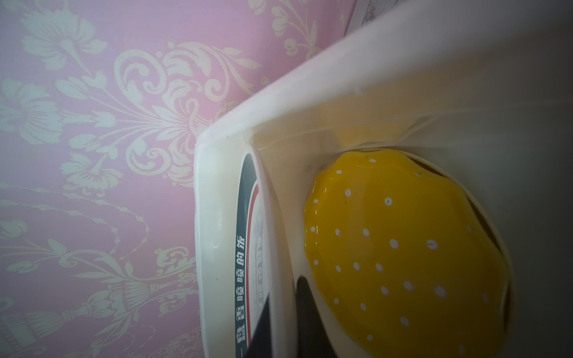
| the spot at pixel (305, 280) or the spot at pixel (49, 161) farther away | spot at pixel (49, 161) |
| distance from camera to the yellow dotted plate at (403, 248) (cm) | 19 |
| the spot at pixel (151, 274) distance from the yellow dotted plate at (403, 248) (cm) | 37 |
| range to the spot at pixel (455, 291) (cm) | 16 |
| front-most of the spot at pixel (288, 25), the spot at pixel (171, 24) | spot at pixel (171, 24) |
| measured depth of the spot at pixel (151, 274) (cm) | 33 |
